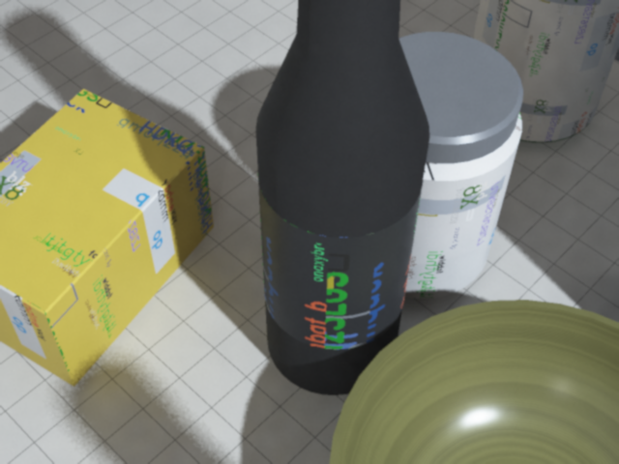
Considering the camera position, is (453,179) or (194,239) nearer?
(453,179)

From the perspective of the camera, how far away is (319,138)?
0.955 feet

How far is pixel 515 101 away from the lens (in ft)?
1.20

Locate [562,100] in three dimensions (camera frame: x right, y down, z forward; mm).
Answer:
(130, -68, 474)

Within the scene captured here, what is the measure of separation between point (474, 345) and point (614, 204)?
0.466 feet

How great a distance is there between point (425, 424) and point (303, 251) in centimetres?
10.4

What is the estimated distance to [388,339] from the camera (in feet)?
1.29

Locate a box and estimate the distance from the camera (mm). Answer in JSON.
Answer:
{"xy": [93, 229], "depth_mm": 389}

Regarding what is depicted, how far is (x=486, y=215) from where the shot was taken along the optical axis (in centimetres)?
39.9

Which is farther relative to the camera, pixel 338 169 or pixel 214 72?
pixel 214 72

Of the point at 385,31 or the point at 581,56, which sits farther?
the point at 581,56

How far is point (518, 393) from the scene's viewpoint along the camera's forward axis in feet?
1.29

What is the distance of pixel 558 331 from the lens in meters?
0.38

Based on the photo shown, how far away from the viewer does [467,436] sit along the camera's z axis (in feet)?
1.28

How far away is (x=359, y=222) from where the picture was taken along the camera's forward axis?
0.31 m

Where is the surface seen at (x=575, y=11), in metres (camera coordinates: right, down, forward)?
(0.124, -0.102, 0.429)

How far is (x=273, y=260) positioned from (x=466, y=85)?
0.11 metres

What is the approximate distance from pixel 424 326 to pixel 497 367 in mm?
45
